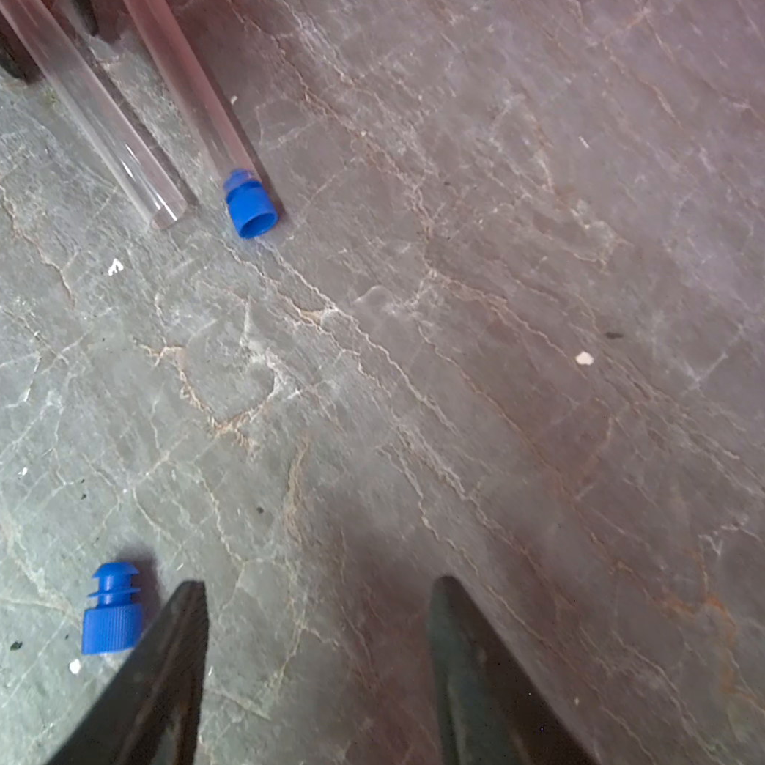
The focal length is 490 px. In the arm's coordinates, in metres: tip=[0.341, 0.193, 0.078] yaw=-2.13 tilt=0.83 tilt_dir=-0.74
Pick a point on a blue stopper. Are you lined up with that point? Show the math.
Blue stopper: pixel (112, 624)
Spot straight below the gripper: (274, 583)
Error right in the picture ≈ -0.045 m
Error up in the picture ≈ -0.008 m
Picture right, in the arm's axes = (cos(yaw), sin(yaw)) = (cos(-2.13), sin(-2.13)) = (-0.531, -0.848)
Picture up, in the arm's axes = (-sin(yaw), cos(yaw)) = (0.848, -0.531)
Move = error right × picture right + error up × picture up = -0.045 × (-0.531, -0.848) + (-0.008) × (0.848, -0.531) = (0.017, 0.042) m
Goal = tip + move = (0.341, 0.193) + (0.017, 0.042) = (0.358, 0.235) m
Length of the move = √(0.017² + 0.042²) = 0.045 m
Lined up (within 0.02 m)? 0.045 ≥ 0.02, so no
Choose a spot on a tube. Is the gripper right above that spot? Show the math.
Tube: pixel (83, 93)
Spot straight below the gripper: (274, 583)
Error right in the picture ≈ -0.080 m
Error up in the picture ≈ 0.158 m
Picture right, in the arm's axes = (cos(yaw), sin(yaw)) = (cos(-2.13), sin(-2.13)) = (-0.531, -0.848)
Picture up, in the arm's axes = (-sin(yaw), cos(yaw)) = (0.848, -0.531)
Move = error right × picture right + error up × picture up = -0.080 × (-0.531, -0.848) + 0.158 × (0.848, -0.531) = (0.176, -0.016) m
Goal = tip + move = (0.341, 0.193) + (0.176, -0.016) = (0.517, 0.177) m
Length of the move = √(0.176² + (-0.016)²) = 0.177 m
Lined up (within 0.02 m)? 0.177 ≥ 0.02, so no
